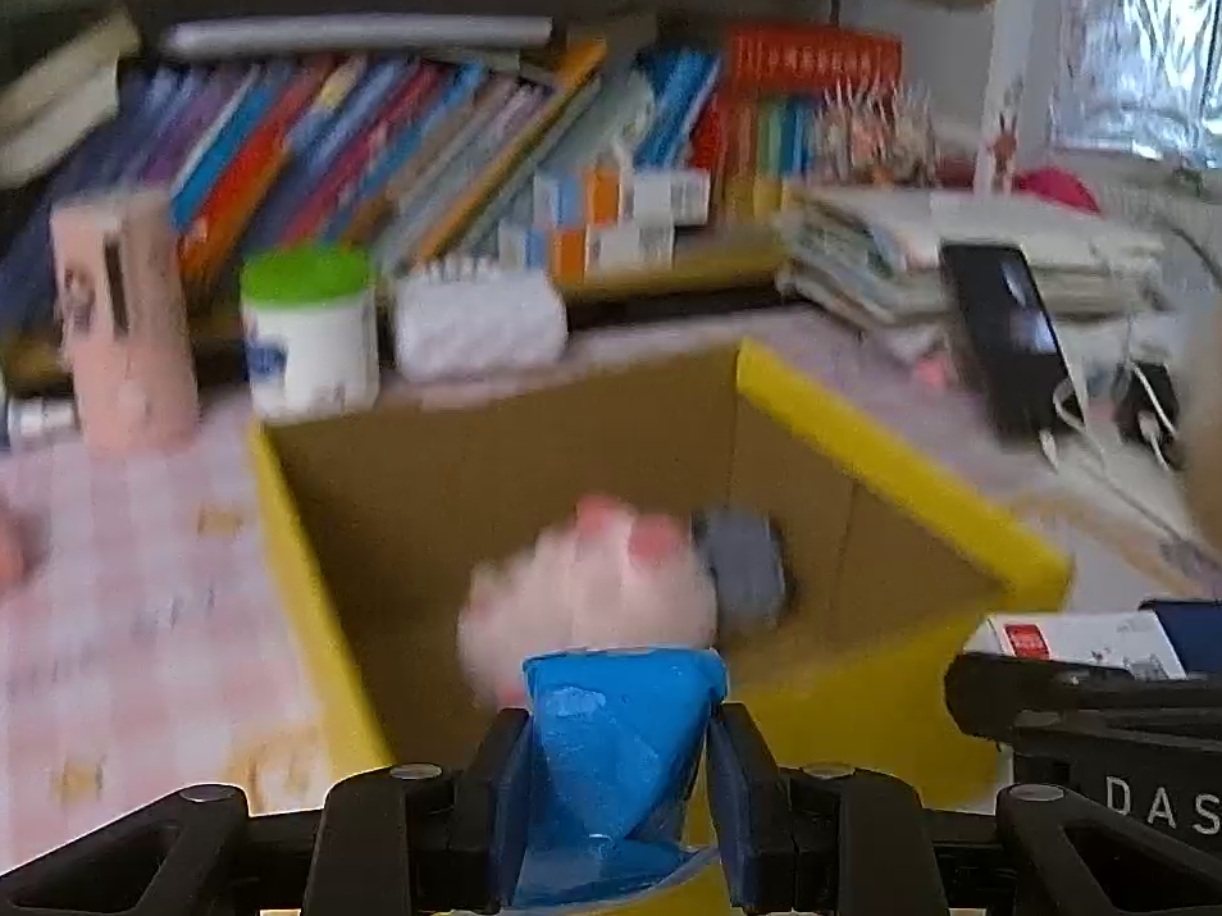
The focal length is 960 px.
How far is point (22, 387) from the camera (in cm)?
59.7
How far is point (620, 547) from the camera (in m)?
0.38
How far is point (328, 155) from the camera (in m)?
0.70
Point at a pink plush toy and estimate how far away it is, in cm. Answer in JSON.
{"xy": [616, 577], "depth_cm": 37.5}
